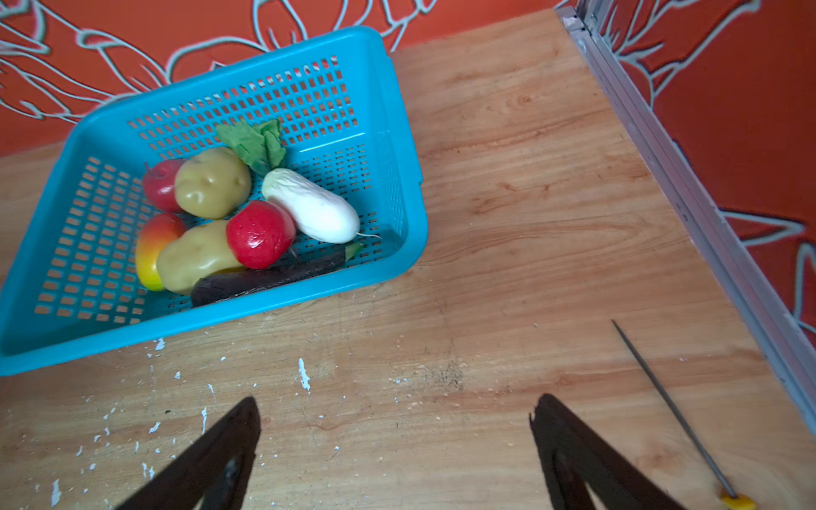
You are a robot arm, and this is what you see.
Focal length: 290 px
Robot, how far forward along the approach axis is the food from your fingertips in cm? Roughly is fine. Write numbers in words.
Twenty-five centimetres.

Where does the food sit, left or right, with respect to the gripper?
Left.

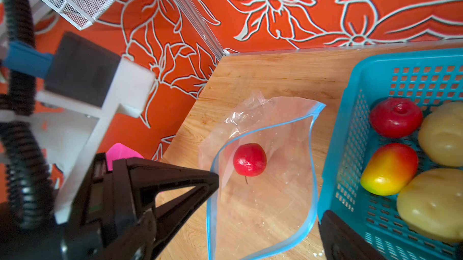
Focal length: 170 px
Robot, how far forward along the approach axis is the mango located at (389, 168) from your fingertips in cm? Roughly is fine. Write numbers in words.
Twelve centimetres.

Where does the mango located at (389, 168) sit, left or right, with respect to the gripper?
Right.

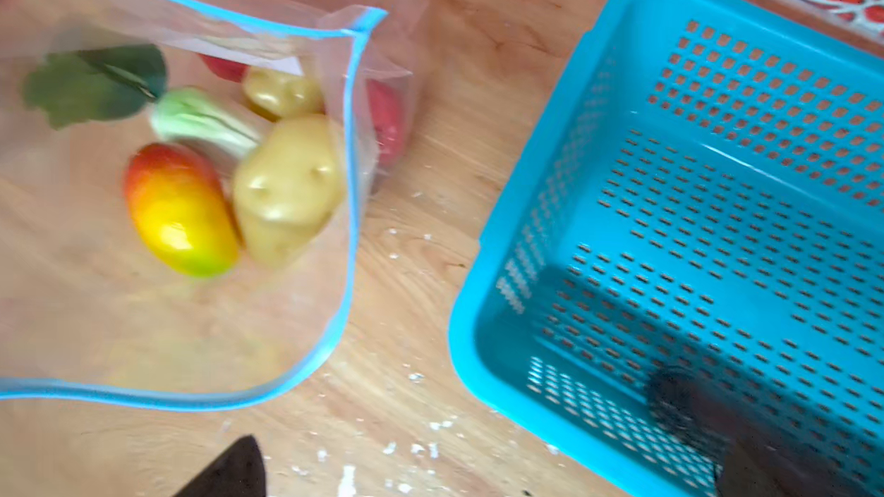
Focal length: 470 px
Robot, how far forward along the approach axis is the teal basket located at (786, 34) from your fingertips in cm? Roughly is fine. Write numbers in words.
Twenty-three centimetres.

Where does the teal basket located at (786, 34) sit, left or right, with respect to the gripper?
Right.

